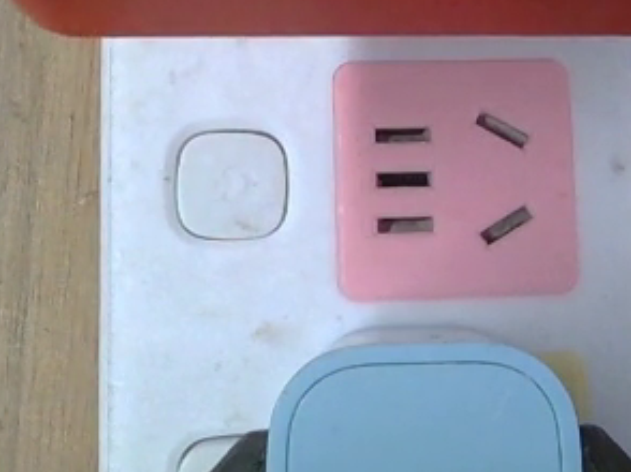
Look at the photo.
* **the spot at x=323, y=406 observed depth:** 7.5 centimeters
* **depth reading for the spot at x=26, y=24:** 15.0 centimeters
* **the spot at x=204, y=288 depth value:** 11.6 centimeters
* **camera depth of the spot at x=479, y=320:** 11.3 centimeters
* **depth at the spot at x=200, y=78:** 11.8 centimeters
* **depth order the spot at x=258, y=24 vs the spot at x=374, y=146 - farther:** the spot at x=374, y=146
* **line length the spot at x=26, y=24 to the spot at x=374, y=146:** 7.2 centimeters
